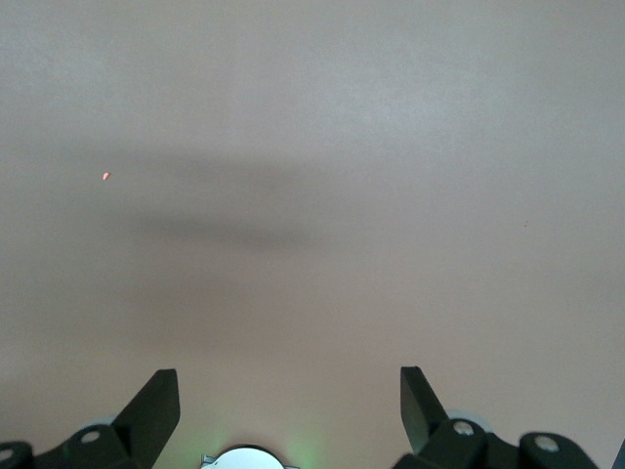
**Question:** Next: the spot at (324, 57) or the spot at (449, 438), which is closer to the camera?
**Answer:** The spot at (449, 438)

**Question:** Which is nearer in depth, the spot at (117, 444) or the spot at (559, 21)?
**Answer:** The spot at (117, 444)

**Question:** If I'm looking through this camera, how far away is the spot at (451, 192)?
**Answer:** 57.2 cm

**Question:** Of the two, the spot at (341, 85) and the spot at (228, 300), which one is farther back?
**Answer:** The spot at (228, 300)

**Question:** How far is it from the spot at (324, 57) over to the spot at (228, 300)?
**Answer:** 40.5 cm

